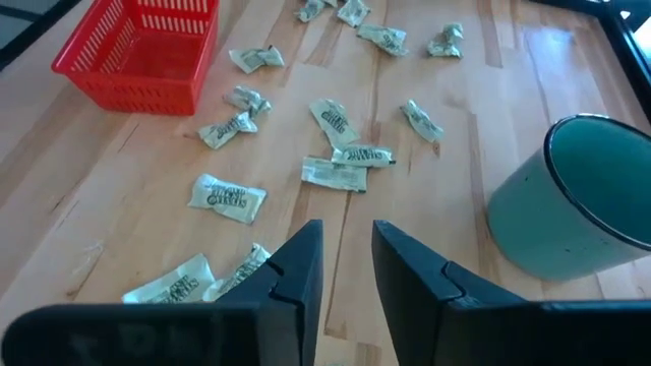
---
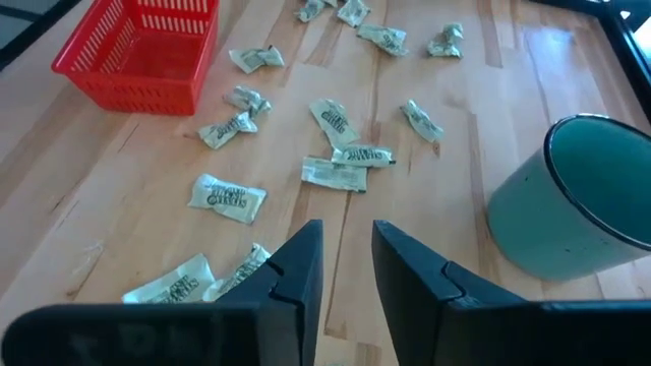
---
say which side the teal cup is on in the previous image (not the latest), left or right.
Right
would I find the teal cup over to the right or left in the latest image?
Right
